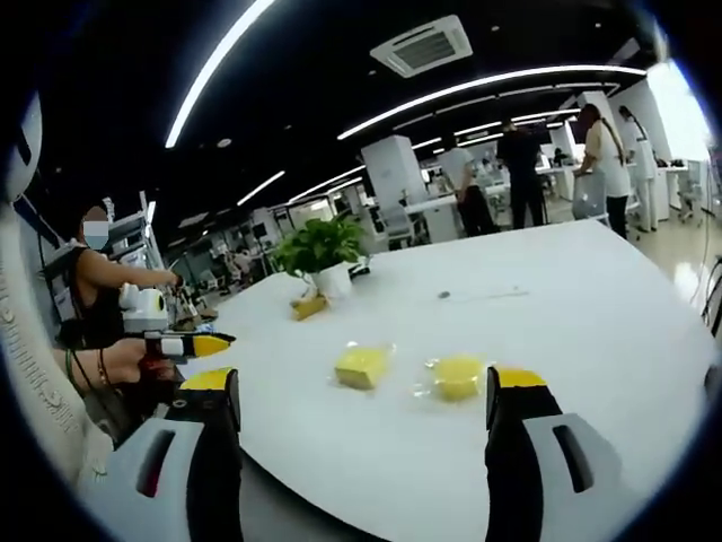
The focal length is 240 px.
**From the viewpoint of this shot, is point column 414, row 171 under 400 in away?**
Yes.

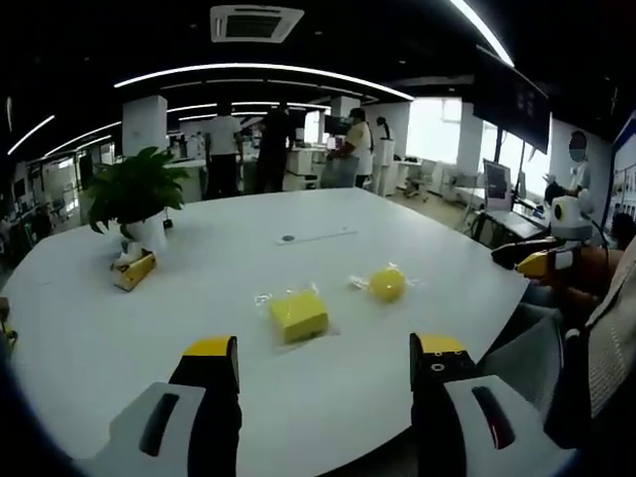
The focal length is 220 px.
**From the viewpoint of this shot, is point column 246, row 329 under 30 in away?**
Yes.

